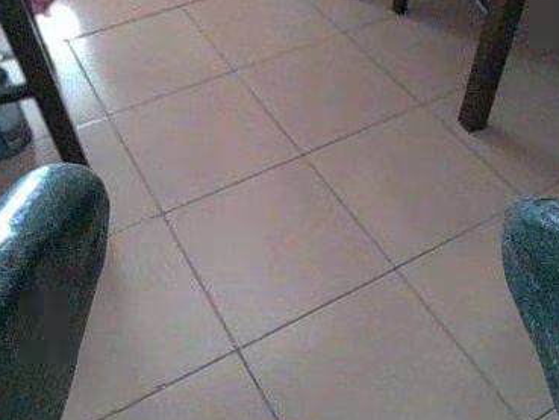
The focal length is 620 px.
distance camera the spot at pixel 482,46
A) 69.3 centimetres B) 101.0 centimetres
B
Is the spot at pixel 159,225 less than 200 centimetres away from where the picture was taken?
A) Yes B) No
A
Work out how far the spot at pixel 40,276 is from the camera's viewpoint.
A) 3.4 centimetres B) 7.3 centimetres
B
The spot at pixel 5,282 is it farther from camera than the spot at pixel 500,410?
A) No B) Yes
A
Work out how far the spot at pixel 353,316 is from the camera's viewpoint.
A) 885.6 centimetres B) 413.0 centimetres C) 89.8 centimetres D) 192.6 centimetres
C
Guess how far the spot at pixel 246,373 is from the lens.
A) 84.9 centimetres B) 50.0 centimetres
A
